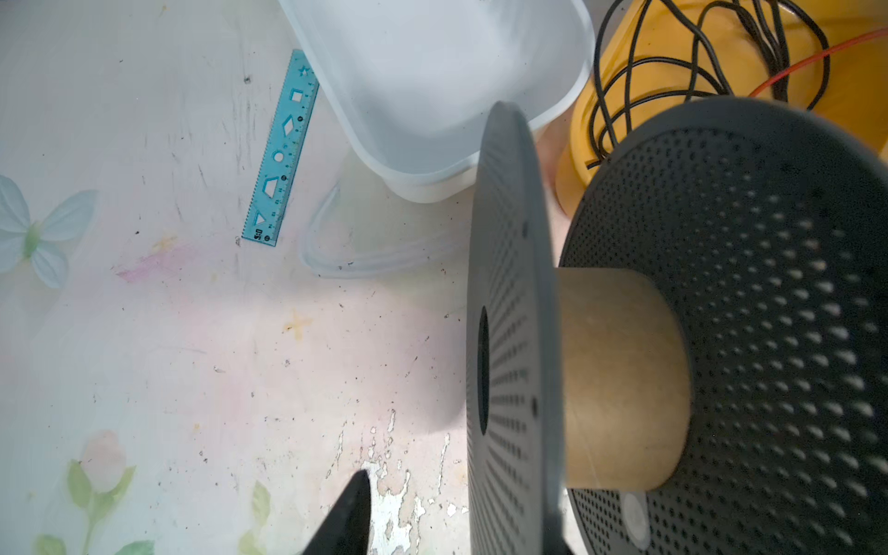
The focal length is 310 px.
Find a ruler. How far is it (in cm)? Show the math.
Position in the image: (285, 143)
Edge pixels: (267, 143), (300, 152)
Size in pixels = sqrt((300 - 267)^2 + (152 - 143)^2) = 34 px
True size ≈ 3.0 cm
Depth = focal length * true size / size in pixels = 310 * 3.0 / 34 = 27.4 cm
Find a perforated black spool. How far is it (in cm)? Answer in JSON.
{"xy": [735, 201], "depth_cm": 7.6}
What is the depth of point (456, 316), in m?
0.25
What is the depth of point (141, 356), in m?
0.26
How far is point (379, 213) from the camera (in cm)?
25.8
